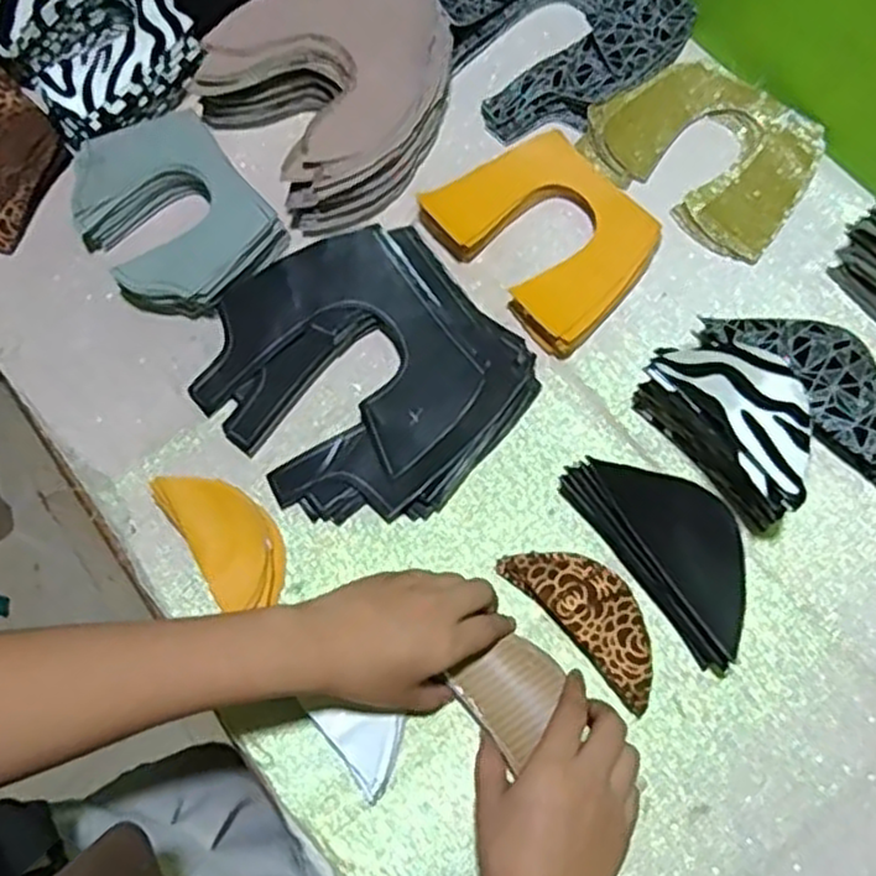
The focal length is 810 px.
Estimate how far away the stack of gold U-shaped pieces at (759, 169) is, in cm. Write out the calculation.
Endpoints: (589, 110), (777, 233)
Actual span ≈ 17.5 cm
Apparent span = √((777 - 589)² + (233 - 110)²) = 225 px
Depth = focal length · actual span / apparent span = 810 · 17.5 / 225 = 63.0 cm
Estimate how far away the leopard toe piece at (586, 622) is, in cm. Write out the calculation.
Endpoints: (504, 556), (647, 706)
Actual span ≈ 13.2 cm
Apparent span = √((647 - 504)² + (706 - 556)²) = 207 px
Depth = focal length · actual span / apparent span = 810 · 13.2 / 207 = 51.7 cm
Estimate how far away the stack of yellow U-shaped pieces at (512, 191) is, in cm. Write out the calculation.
Endpoints: (419, 194), (573, 351)
Actual span ≈ 16.2 cm
Apparent span = √((573 - 419)² + (351 - 194)²) = 220 px
Depth = focal length · actual span / apparent span = 810 · 16.2 / 220 = 59.6 cm
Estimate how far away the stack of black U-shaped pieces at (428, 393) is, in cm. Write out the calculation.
Endpoints: (239, 284), (451, 498)
Actual span ≈ 21.1 cm
Apparent span = √((451 - 239)² + (498 - 284)²) = 301 px
Depth = focal length · actual span / apparent span = 810 · 21.1 / 301 = 56.8 cm
